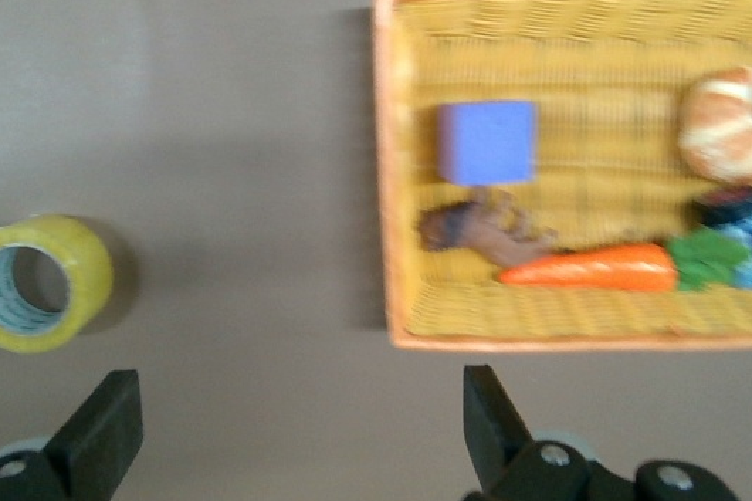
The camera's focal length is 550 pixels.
> Does the small brown toy at column 480, row 232 appear on the right-hand side relative to the gripper? (Y/N)
Y.
> What distance along the pointing axis separates the jaws from the carrot at column 589, row 268? Give it in metres.
0.299 m forward.
> How far does the hand need to go straight ahead to be even with the small brown toy at column 480, row 232? Give it in metres.
Close to 0.294 m.
> what's the side-to-side gap from the fingers to the carrot at column 589, row 268
Give it in metres.
From here, 0.227 m right.
